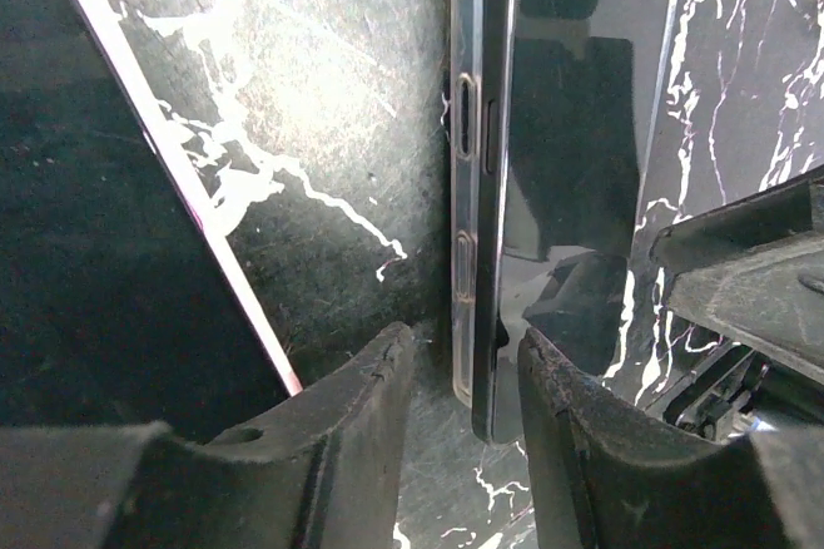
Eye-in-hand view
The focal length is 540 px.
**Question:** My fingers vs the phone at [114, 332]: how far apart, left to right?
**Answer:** 64 mm left.

